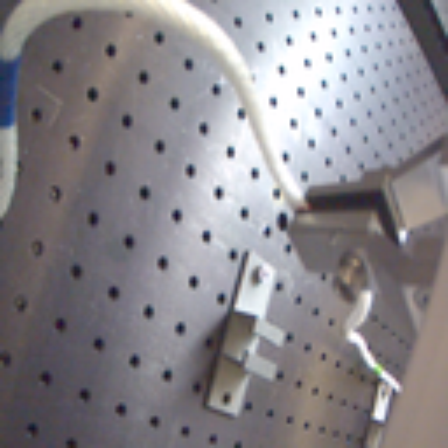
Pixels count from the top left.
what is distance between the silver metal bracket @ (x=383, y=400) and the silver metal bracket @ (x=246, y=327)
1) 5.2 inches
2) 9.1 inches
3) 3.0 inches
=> 2) 9.1 inches
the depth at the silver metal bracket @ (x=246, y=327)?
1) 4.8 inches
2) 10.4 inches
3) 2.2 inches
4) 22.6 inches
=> 2) 10.4 inches
